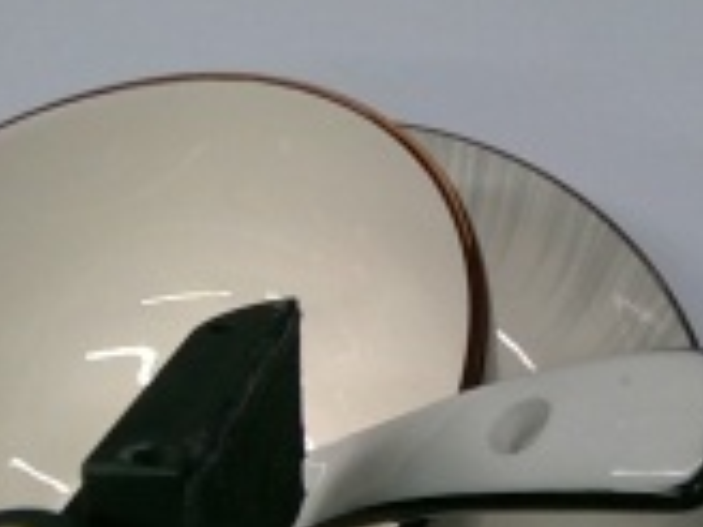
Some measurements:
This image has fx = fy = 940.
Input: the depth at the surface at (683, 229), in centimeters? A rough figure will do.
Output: 21 cm
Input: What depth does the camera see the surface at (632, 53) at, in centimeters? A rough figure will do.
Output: 25 cm
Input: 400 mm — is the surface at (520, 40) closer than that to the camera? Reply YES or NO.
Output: YES
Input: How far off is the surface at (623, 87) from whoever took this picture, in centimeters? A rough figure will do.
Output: 24 cm
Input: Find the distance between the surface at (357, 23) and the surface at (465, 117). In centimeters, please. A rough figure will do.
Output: 6 cm
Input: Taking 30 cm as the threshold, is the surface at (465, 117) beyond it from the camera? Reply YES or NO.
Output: NO
